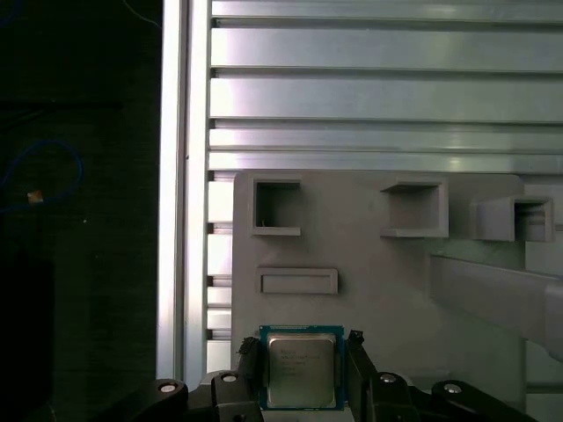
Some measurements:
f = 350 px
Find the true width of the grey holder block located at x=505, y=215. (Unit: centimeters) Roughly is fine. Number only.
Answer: 3
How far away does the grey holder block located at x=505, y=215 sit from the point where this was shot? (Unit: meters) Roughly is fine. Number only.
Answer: 0.22
